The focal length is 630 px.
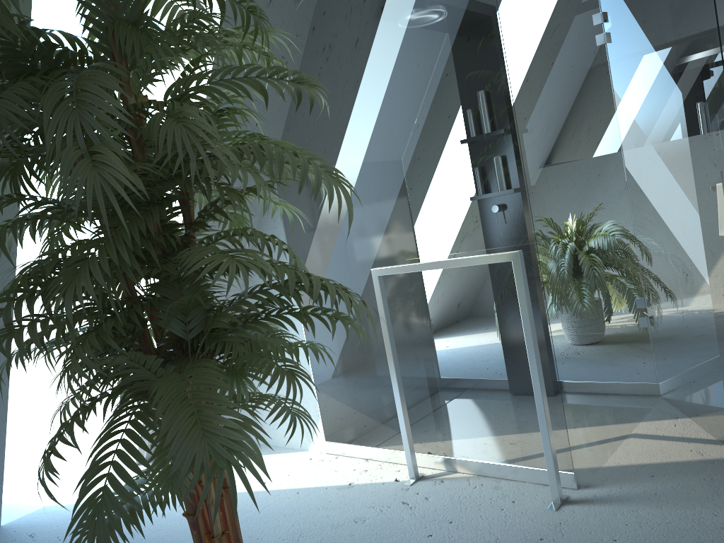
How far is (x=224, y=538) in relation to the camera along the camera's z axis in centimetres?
147

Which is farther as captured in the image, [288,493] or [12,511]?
[12,511]

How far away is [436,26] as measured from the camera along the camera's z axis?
7.26 ft

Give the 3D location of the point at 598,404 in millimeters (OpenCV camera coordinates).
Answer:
(1120, 631, 2970)

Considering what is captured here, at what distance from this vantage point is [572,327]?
3.15 meters

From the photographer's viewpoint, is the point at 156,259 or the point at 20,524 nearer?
the point at 156,259

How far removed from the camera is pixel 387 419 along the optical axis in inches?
106

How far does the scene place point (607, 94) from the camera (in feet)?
9.33

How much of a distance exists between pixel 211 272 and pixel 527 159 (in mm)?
2219

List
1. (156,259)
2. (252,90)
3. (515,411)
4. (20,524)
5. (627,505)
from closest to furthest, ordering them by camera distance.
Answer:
(156,259), (627,505), (515,411), (252,90), (20,524)

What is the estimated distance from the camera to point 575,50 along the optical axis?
2901mm

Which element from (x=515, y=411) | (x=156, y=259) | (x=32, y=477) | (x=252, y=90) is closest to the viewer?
(x=156, y=259)

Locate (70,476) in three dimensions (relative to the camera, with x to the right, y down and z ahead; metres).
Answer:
(-1.51, 1.06, 3.25)

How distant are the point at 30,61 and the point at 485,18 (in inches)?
55.7

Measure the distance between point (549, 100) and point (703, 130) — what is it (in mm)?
1070

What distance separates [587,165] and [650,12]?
81 centimetres

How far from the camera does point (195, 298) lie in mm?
1358

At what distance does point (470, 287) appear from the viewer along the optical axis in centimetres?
231

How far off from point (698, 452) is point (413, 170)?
1.47 metres

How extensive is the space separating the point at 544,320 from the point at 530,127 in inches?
51.8

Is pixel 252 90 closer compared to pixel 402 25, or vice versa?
pixel 402 25

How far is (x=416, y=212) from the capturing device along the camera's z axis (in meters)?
2.41

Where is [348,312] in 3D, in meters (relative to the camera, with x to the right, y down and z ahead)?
(-0.03, 0.08, 1.23)
